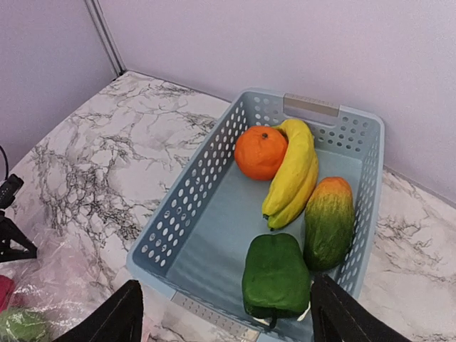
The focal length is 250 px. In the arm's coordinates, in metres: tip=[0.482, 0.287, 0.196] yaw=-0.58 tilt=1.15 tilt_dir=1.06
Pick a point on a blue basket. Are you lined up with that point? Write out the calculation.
Blue basket: pixel (189, 252)
Spot straight below the gripper: (249, 321)
Error right in the image ≈ -0.072 m
Error up in the image ≈ 0.089 m
Image right, in the arm's axes = (cos(yaw), sin(yaw)) = (cos(-0.58), sin(-0.58)) = (0.836, -0.548)
Image up, in the arm's axes = (-sin(yaw), cos(yaw)) = (0.548, 0.836)
Move = error right × image right + error up × image up = -0.072 × (0.836, -0.548) + 0.089 × (0.548, 0.836) = (-0.011, 0.114) m
New position = tip + move = (0.482, 0.287) + (-0.011, 0.114) = (0.471, 0.401) m
Length of the move = √((-0.011)² + 0.114²) = 0.115 m
Lined up (within 0.02 m)? 0.115 ≥ 0.02, so no
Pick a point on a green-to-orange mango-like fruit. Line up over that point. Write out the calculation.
Green-to-orange mango-like fruit: pixel (330, 210)
Spot straight below the gripper: (249, 321)
Error right in the image ≈ 0.097 m
Error up in the image ≈ 0.102 m
Image right, in the arm's axes = (cos(yaw), sin(yaw)) = (cos(-0.58), sin(-0.58)) = (0.836, -0.548)
Image up, in the arm's axes = (-sin(yaw), cos(yaw)) = (0.548, 0.836)
Move = error right × image right + error up × image up = 0.097 × (0.836, -0.548) + 0.102 × (0.548, 0.836) = (0.137, 0.032) m
New position = tip + move = (0.482, 0.287) + (0.137, 0.032) = (0.619, 0.319) m
Length of the move = √(0.137² + 0.032²) = 0.141 m
Already lined up (within 0.02 m)? 0.141 ≥ 0.02, so no
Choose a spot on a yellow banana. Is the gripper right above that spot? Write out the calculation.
Yellow banana: pixel (293, 170)
Spot straight below the gripper: (249, 321)
Error right in the image ≈ 0.064 m
Error up in the image ≈ 0.153 m
Image right, in the arm's axes = (cos(yaw), sin(yaw)) = (cos(-0.58), sin(-0.58)) = (0.836, -0.548)
Image up, in the arm's axes = (-sin(yaw), cos(yaw)) = (0.548, 0.836)
Move = error right × image right + error up × image up = 0.064 × (0.836, -0.548) + 0.153 × (0.548, 0.836) = (0.137, 0.093) m
New position = tip + move = (0.482, 0.287) + (0.137, 0.093) = (0.619, 0.380) m
Length of the move = √(0.137² + 0.093²) = 0.166 m
Lined up (within 0.02 m)? 0.166 ≥ 0.02, so no
